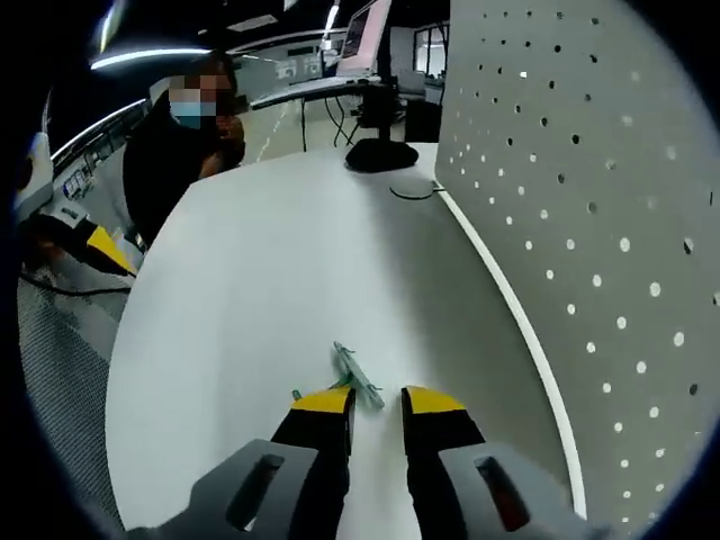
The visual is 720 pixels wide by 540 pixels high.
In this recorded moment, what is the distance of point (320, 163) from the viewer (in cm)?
31.9

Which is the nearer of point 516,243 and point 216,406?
point 216,406

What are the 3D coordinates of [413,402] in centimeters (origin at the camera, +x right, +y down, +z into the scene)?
(1.8, 5.6, 9.4)

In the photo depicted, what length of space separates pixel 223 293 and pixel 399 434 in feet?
0.549

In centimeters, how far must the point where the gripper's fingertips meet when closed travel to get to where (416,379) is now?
1.5

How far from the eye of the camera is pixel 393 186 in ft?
0.870

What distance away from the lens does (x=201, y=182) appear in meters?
0.318

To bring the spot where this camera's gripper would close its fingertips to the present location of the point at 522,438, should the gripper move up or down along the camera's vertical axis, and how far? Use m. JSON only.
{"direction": "down", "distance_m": 0.044}

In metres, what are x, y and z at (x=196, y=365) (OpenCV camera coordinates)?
(-0.127, 0.064, 0.127)

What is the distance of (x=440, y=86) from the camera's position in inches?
73.29

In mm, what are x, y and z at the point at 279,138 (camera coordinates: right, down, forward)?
(-1279, -1871, 2671)

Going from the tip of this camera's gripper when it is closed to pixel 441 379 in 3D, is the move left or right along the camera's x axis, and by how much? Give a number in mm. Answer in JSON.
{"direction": "right", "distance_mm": 29}

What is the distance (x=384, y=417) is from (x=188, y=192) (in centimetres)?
43.3

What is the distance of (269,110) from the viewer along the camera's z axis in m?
4.178

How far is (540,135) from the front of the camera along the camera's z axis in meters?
0.096

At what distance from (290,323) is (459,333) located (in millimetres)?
114

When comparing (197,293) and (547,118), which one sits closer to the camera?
(547,118)

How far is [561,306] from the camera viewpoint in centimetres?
10.8

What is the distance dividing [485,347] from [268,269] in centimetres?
17.6

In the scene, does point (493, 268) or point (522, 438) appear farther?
point (493, 268)

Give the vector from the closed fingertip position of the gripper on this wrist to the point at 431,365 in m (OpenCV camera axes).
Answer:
(0.024, -0.001, 0.008)

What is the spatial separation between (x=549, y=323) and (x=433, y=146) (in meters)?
0.359

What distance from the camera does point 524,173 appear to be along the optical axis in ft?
0.398

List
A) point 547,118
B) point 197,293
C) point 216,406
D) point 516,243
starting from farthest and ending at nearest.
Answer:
point 197,293 → point 516,243 → point 216,406 → point 547,118

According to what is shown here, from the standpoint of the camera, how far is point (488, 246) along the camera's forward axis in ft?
0.598

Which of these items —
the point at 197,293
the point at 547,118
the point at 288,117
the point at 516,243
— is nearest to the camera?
the point at 547,118

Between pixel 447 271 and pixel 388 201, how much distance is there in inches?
4.23
